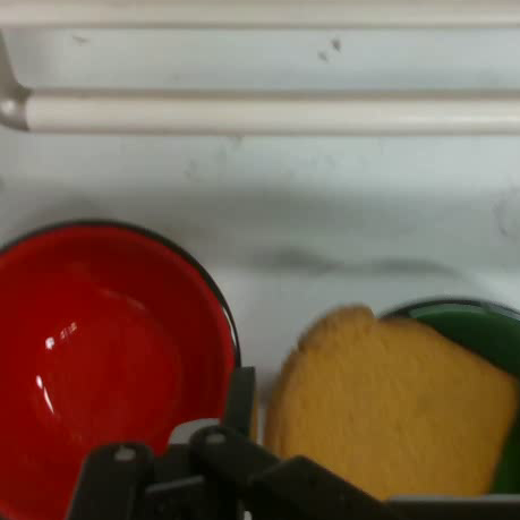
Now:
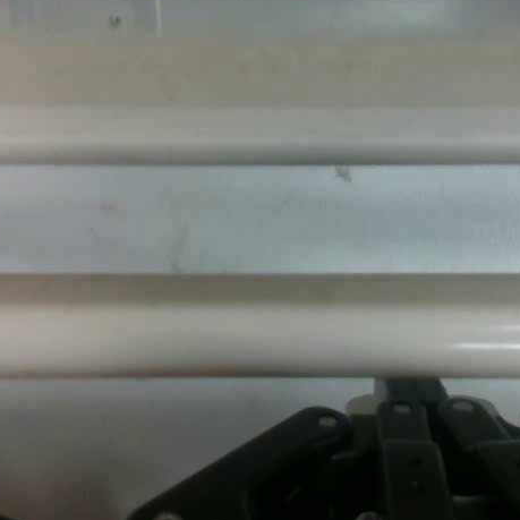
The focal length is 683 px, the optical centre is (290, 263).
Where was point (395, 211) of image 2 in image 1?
[352, 84]
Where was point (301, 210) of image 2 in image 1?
[293, 83]
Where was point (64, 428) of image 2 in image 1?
[152, 210]
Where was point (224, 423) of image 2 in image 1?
[245, 208]
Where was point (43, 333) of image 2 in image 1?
[171, 113]
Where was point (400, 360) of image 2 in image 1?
[323, 127]
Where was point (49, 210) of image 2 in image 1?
[136, 82]
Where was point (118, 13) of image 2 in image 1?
out of view
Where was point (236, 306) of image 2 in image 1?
[253, 103]
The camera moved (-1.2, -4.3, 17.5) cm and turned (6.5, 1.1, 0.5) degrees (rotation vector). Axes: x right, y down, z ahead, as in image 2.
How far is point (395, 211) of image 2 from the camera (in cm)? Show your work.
In image 1: (352, 84)
Lens distortion: small
Without the rotation = (352, 84) rotated by (-6.5, -1.1, -0.5) degrees = (336, 164)
Shift in x = 336 - 395 = -59 px
Pixels from centre = 336 - 290 = 46 px
Depth = (focal length · move right - pixels from centre · move ahead) / shift = (683 · (-1.2) - 46 · 17.5) / (-59) = (-819.6 - 805) / (-59) = -1624.6 / (-59) = 27.5 cm
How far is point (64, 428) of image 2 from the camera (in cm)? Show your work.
In image 1: (152, 210)
Lens distortion: small
Without the rotation = (152, 210) rotated by (-6.5, -1.1, -0.5) degrees = (138, 289)
Shift in y = 289 - 428 = -139 px
Pixels from centre = 289 - 263 = 26 px
Depth = (focal length · move down - pixels from centre · move ahead) / shift = (683 · (-4.3) - 26 · 17.5) / (-139) = (-2936.9 - 455) / (-139) = -3391.9 / (-139) = 24.4 cm
